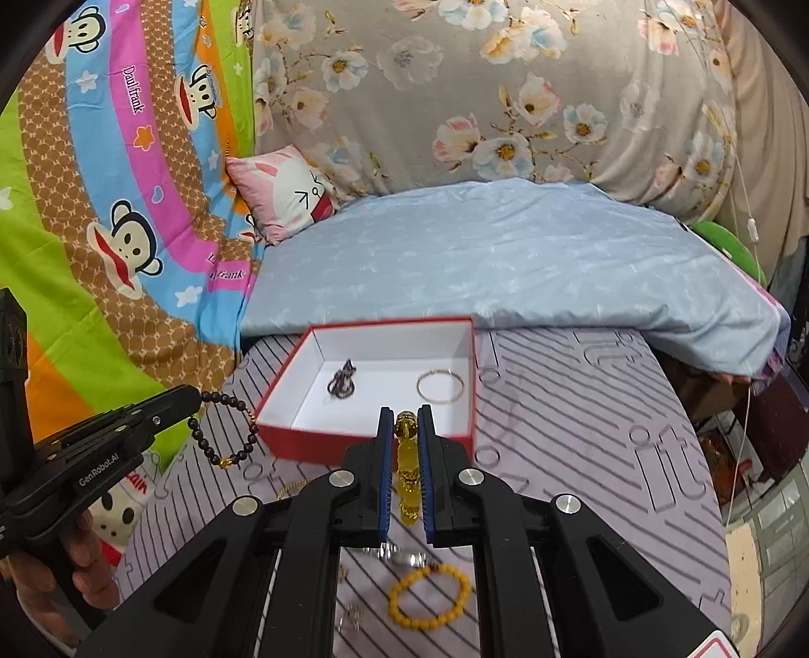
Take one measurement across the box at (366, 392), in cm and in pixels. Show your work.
True span ~ 25.4 cm
Edges: (263, 397), (475, 388)
Span in pixels = sqrt((475 - 263)**2 + (397 - 388)**2) = 212 px
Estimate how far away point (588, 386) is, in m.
0.337
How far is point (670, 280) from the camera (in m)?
0.450
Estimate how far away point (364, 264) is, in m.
0.652
